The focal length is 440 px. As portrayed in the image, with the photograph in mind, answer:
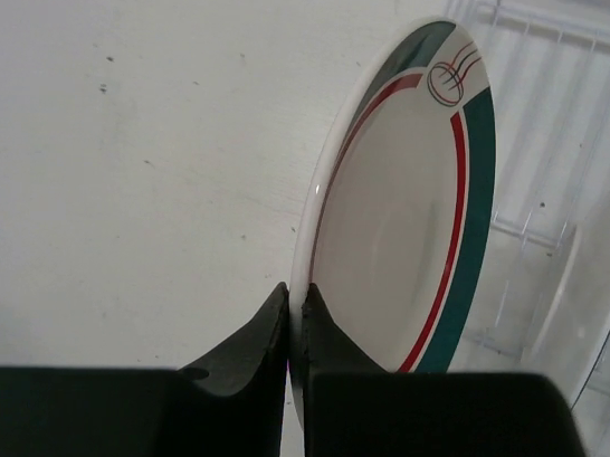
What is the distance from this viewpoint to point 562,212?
0.403 m

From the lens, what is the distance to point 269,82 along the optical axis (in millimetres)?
480

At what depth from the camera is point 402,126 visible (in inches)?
7.99

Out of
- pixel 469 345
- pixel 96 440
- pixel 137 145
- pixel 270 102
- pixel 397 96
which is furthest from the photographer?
pixel 137 145

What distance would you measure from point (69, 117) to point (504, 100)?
48.8 cm

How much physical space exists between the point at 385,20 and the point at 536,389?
48.5cm

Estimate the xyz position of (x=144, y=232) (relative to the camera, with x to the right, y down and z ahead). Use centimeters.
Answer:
(-18.1, 0.5, 49.8)

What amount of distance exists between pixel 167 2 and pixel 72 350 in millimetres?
417

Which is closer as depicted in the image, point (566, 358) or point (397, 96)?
point (397, 96)

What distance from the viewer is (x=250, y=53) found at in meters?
0.488

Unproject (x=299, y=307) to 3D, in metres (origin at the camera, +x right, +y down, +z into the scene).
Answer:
(-0.001, 0.022, 0.121)

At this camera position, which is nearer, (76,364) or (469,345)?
(469,345)

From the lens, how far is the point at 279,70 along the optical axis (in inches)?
18.82

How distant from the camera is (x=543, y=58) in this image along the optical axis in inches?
16.48

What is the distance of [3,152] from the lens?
1.802 ft

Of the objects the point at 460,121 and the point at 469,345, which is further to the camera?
the point at 469,345

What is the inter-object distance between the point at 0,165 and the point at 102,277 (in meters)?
0.201

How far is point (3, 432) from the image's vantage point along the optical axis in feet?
0.101

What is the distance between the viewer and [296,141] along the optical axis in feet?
1.532

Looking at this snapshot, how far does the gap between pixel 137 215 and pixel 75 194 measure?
0.287 ft

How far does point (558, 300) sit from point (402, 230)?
118 mm

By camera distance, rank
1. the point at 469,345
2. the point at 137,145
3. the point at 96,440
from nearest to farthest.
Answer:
the point at 96,440 → the point at 469,345 → the point at 137,145

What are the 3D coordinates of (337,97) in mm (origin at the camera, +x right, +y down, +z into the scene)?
(35, -136, 461)
